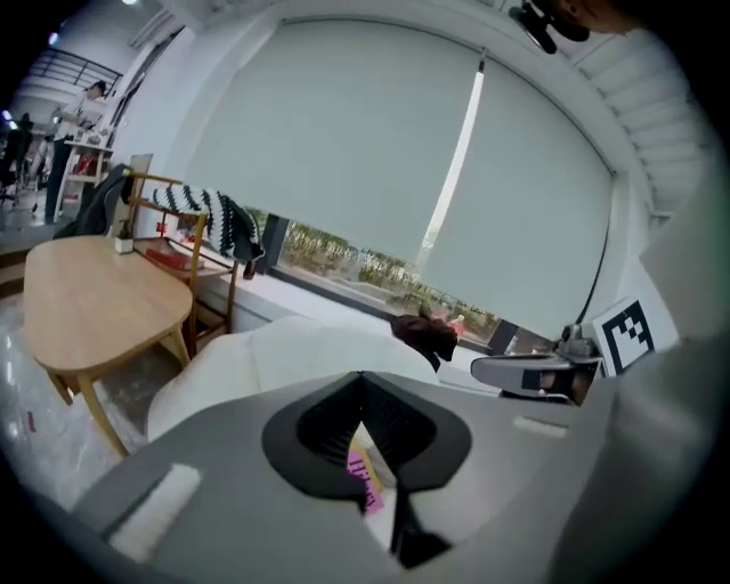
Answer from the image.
Check whether the distance from the camera to point (x=335, y=281) is below 230 cm.
Options: Yes | No
Answer:
Yes
Point (x=363, y=212) is how far from point (x=261, y=228)?
Options: 30.1 cm | 61.8 cm
Answer:
61.8 cm
How far does the camera sit from point (x=337, y=293)?
Options: 194.2 cm | 101.6 cm
Answer:
101.6 cm
